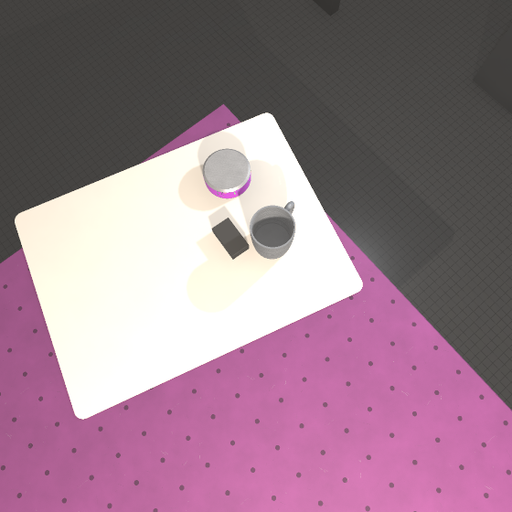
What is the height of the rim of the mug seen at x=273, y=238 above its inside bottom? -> 6.8 cm
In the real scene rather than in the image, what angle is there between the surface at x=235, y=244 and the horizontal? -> 0°
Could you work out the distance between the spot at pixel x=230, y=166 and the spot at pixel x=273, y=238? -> 14.6 cm
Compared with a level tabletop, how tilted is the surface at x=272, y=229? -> 0°
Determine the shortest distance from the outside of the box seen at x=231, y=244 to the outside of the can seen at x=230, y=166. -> 4.2 cm
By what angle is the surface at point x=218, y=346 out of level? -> 0°
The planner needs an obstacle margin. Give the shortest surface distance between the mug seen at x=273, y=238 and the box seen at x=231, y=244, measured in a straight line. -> 0.7 cm
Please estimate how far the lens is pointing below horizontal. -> 74°
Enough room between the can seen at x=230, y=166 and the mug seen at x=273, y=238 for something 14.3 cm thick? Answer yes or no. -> no
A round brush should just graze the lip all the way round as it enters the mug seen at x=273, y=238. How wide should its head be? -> 6.7 cm
